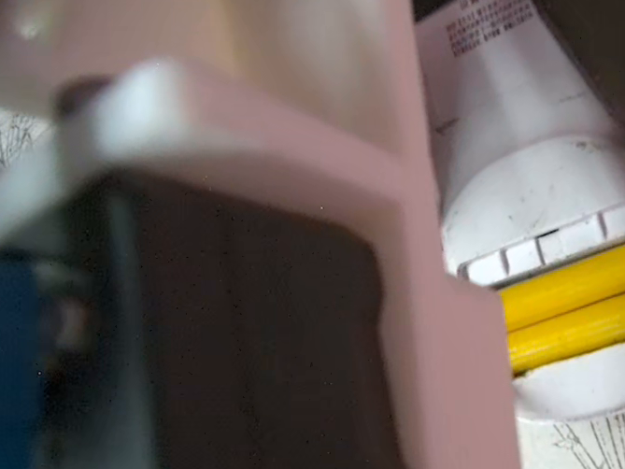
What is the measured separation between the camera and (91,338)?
0.141 feet

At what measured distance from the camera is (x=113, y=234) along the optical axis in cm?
4.3

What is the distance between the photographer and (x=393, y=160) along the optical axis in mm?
58

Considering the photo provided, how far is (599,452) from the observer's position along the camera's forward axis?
0.147 meters

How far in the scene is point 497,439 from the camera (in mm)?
62

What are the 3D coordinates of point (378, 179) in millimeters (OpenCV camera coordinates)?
(6, -4, 56)

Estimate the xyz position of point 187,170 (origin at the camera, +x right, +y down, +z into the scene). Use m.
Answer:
(-0.008, -0.004, 0.046)

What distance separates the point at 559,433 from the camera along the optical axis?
154 millimetres

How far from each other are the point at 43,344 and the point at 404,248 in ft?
0.089

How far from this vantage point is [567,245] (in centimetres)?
14.1

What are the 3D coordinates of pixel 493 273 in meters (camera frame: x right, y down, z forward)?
(0.045, 0.009, 0.152)

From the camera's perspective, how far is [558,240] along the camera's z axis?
143 millimetres

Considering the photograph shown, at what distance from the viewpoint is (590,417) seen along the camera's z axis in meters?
0.139
